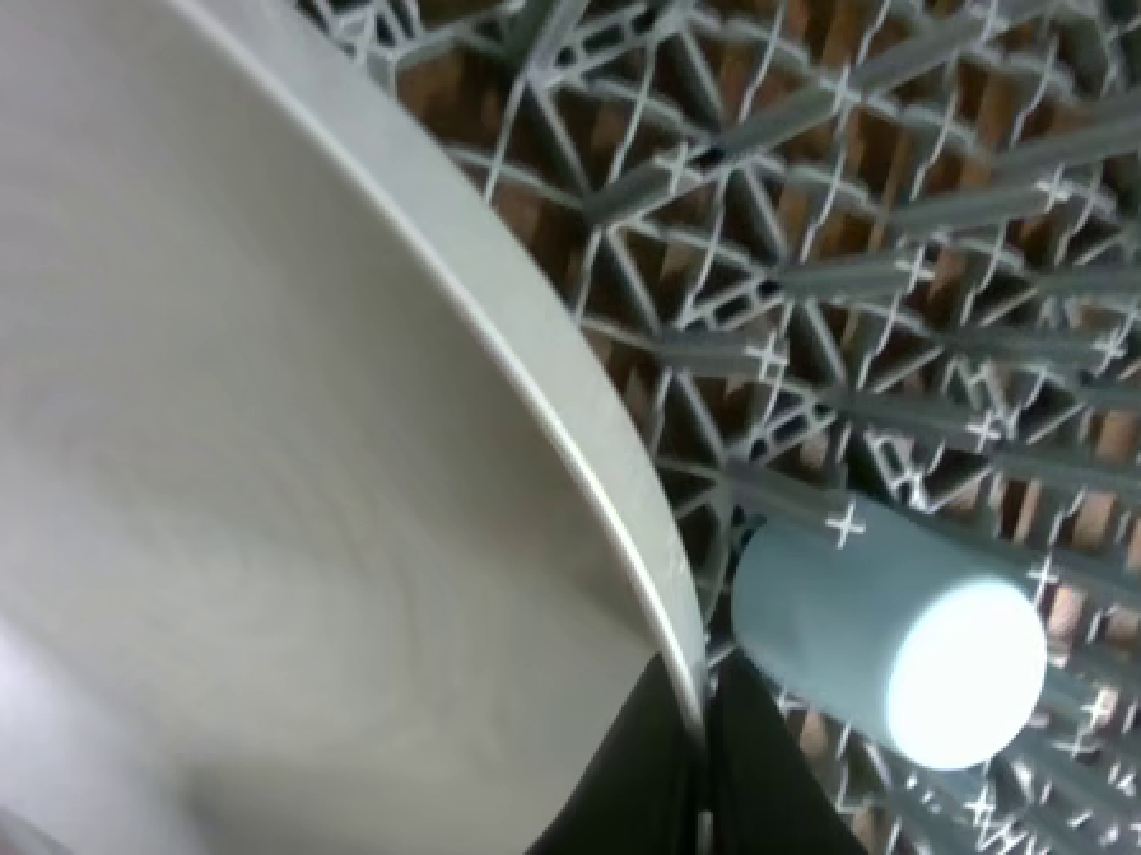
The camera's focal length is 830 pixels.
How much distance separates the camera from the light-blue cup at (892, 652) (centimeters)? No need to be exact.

About 23 cm.

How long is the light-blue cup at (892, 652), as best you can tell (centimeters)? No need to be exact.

About 11 cm.

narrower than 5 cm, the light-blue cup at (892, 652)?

No.

